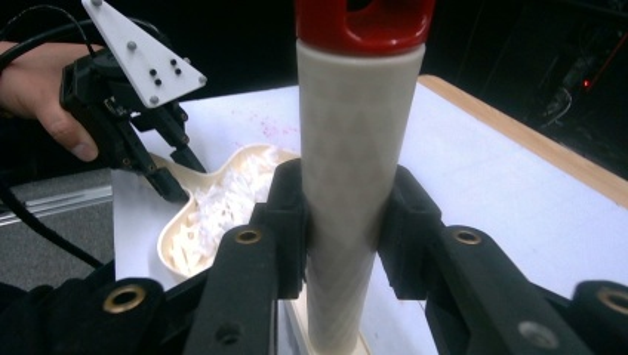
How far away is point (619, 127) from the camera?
151.5cm

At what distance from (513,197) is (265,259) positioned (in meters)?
0.37

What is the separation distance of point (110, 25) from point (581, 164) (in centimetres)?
55.9

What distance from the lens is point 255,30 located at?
38.12 inches

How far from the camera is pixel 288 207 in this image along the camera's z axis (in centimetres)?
7.7

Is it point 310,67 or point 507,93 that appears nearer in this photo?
point 310,67

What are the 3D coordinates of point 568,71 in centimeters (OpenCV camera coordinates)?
(122.7, -50.9, 153.9)

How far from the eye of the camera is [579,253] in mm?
300

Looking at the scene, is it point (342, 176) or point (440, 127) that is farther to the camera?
point (440, 127)

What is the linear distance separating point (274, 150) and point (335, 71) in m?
0.31

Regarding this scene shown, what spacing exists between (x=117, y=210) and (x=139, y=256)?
0.06m

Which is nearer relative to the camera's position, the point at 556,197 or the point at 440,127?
the point at 556,197

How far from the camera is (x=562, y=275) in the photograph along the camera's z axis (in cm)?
27.9

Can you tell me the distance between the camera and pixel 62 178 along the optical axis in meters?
1.27

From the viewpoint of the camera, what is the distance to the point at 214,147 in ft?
1.26

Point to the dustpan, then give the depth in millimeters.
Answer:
(215, 206), 299 millimeters

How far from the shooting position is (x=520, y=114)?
1.44 metres

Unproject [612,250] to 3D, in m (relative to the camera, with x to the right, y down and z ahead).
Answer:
(0.286, 0.070, 0.306)
